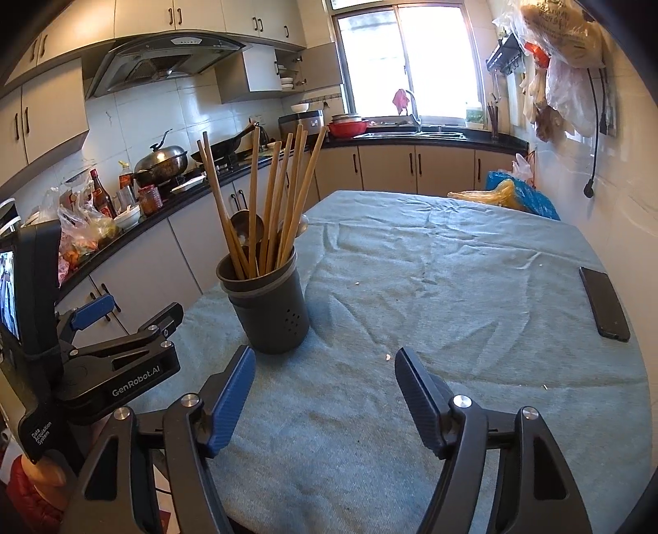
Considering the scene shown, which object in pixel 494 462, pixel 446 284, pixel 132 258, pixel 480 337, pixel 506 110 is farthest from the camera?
pixel 506 110

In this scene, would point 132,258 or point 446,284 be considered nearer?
point 446,284

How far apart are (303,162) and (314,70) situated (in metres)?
1.008

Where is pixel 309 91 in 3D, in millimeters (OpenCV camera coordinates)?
(-132, -1712, 1767)

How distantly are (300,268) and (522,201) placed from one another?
0.891 meters

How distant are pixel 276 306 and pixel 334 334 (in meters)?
0.082

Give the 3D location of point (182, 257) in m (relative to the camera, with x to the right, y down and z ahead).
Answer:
(-0.592, -0.110, 0.936)

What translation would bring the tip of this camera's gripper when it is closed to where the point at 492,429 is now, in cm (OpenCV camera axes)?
(5.6, 1.3, -6.8)

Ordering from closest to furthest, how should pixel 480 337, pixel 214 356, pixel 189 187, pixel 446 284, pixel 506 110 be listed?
pixel 480 337 < pixel 214 356 < pixel 446 284 < pixel 189 187 < pixel 506 110

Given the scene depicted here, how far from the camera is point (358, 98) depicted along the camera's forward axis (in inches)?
69.35

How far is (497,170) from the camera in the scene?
109.1cm

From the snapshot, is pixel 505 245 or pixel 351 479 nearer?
pixel 351 479

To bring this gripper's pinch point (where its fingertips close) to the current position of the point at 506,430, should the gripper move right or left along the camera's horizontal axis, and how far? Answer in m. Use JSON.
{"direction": "right", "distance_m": 0.061}

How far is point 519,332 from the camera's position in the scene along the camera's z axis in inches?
8.98

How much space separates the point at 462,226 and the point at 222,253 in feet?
3.378

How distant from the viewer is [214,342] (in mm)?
291

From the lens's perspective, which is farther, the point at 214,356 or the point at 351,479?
the point at 214,356

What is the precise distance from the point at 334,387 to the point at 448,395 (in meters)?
0.163

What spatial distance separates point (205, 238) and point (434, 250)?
96.6cm

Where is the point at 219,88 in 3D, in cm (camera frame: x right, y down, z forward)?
(-76.1, -142.2, 130.9)

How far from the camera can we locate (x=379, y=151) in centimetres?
139.8

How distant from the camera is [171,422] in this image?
0.199 feet

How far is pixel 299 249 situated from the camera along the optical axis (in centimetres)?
45.1

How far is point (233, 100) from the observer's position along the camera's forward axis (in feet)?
4.613

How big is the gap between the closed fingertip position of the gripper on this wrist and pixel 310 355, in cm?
13.9

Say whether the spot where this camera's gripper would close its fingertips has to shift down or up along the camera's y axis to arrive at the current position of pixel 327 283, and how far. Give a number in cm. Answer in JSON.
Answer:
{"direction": "up", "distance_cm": 3.7}

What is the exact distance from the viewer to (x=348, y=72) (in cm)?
159.9
